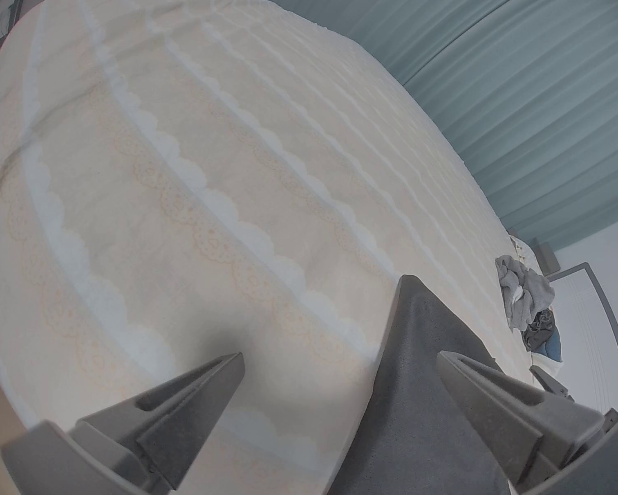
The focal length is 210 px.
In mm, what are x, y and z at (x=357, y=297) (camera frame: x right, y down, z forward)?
(34, 36, 146)

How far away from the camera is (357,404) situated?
4.29 inches

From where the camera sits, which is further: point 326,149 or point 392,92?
point 392,92

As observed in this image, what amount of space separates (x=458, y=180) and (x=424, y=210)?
1.434 feet

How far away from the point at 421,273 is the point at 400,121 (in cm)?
41.7

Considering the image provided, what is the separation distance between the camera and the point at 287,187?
15.6 centimetres

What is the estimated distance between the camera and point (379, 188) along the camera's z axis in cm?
22.6

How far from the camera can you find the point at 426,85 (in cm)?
101.8

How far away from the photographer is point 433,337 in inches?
5.23

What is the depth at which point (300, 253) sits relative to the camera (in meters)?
0.137

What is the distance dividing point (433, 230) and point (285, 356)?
261mm

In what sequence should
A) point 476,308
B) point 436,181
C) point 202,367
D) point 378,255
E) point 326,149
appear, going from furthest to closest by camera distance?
point 436,181 → point 476,308 → point 326,149 → point 378,255 → point 202,367

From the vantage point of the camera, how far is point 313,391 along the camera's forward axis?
0.332ft

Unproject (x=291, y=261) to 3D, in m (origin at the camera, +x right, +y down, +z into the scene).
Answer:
(-0.011, 0.009, 0.131)

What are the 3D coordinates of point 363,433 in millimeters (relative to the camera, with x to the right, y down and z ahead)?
(28, 108, 94)

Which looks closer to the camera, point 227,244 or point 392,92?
point 227,244

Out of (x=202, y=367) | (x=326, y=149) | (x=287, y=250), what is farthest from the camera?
(x=326, y=149)

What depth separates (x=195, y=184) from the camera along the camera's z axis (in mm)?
119

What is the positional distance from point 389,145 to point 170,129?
0.302 m

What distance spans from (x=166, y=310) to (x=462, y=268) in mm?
356

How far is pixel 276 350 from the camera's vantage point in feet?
0.338

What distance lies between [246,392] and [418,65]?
1667mm
